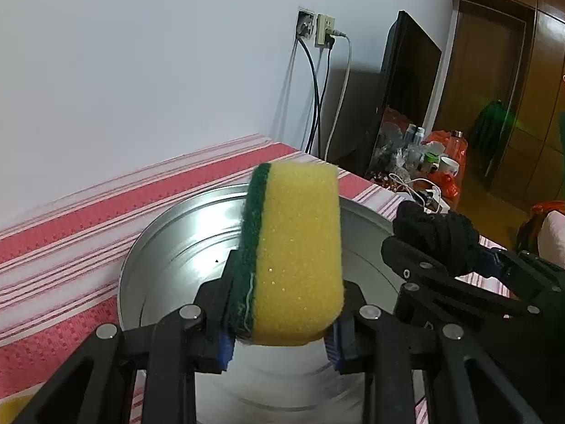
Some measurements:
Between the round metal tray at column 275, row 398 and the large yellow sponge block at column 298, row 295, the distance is 16.0 centimetres.
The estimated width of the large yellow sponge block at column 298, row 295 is 2.5 centimetres.
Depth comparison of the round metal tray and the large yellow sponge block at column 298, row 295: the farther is the round metal tray.
